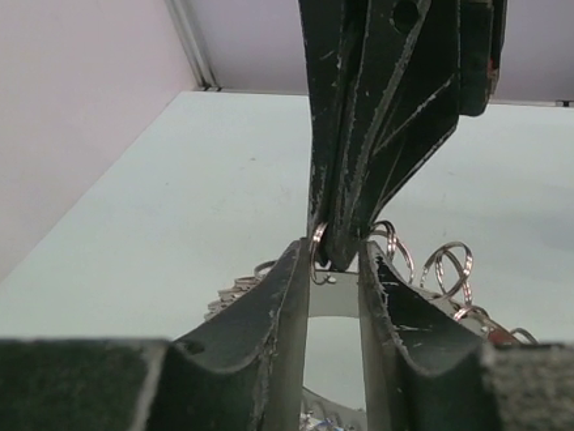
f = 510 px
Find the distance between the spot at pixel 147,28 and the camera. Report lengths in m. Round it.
0.89

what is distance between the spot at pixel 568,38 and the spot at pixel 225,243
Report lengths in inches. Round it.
23

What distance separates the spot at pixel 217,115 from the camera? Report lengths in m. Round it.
0.90

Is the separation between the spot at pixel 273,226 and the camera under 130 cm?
yep

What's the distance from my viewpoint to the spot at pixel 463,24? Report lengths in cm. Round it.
17

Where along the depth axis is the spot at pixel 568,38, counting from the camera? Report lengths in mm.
705

